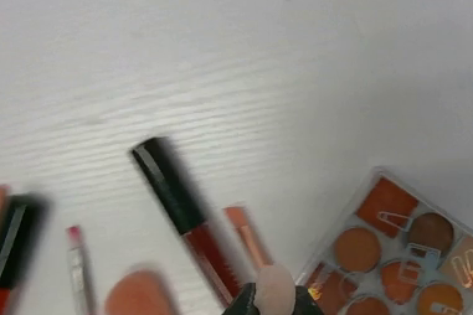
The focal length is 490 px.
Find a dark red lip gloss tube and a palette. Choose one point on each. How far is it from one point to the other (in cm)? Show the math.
Dark red lip gloss tube: pixel (152, 156), depth ≈ 18.8 cm
Palette: pixel (406, 280), depth ≈ 19.6 cm
Gap across the image ≈ 11.1 cm
Depth gap = 19.6 - 18.8 = 0.8 cm
Straight-line distance = √(gap across the image² + depth gap²) = √(11.1² + 0.8²) = 11.1 cm
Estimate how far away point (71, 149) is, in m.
0.198
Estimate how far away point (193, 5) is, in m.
0.186
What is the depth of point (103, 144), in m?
0.197
